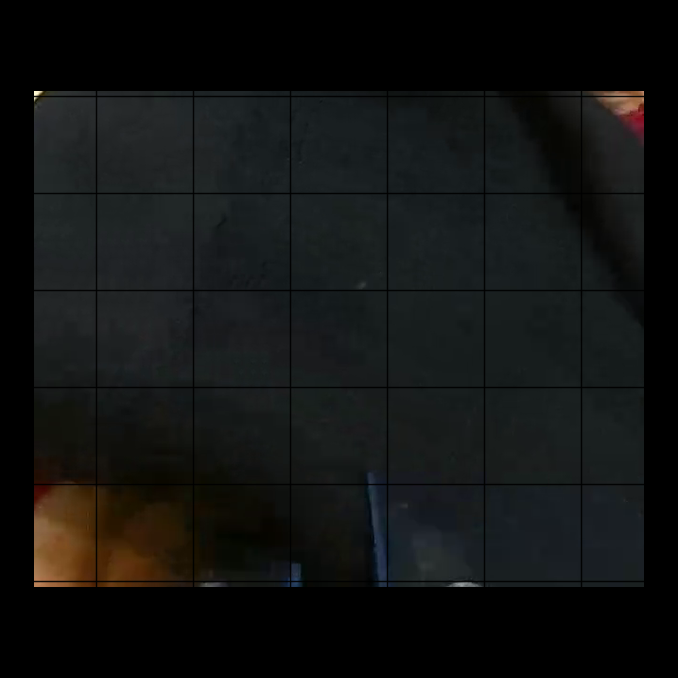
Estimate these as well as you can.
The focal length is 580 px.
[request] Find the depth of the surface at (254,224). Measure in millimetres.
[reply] About 158 millimetres.
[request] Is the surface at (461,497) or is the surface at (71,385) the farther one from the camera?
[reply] The surface at (461,497).
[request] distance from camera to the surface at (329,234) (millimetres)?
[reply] About 169 millimetres.
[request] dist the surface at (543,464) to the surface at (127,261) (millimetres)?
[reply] About 135 millimetres.
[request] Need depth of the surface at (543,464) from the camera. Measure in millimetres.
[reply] About 173 millimetres.
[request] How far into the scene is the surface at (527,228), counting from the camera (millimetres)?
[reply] About 203 millimetres.
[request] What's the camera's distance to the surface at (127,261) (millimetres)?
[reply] About 132 millimetres.
